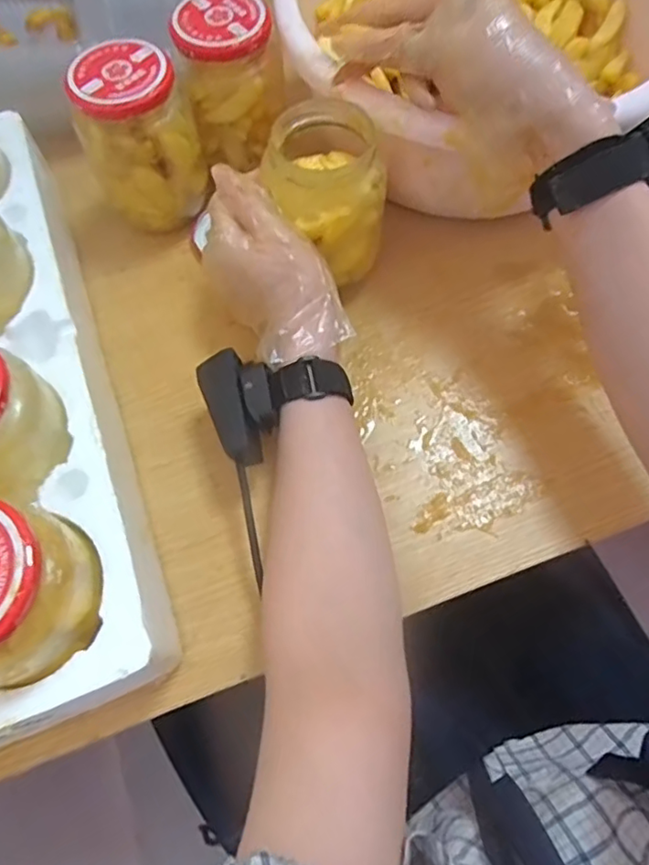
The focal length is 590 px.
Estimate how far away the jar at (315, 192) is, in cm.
40.4
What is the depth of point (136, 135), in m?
0.402
